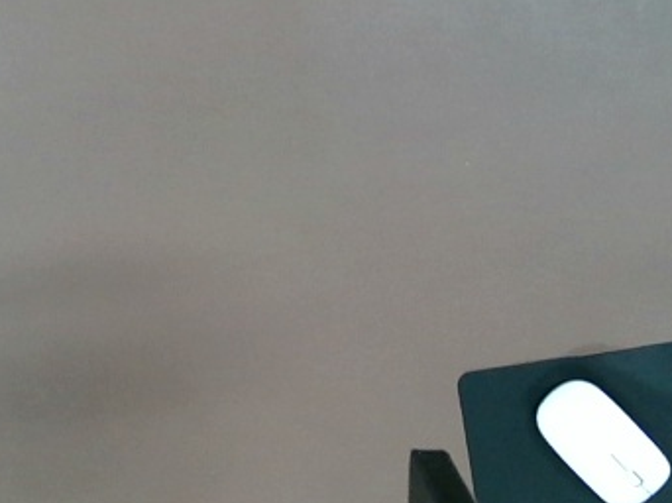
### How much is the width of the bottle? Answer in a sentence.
This image doesn't seem to have a bottle in it.

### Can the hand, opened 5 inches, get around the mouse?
yes

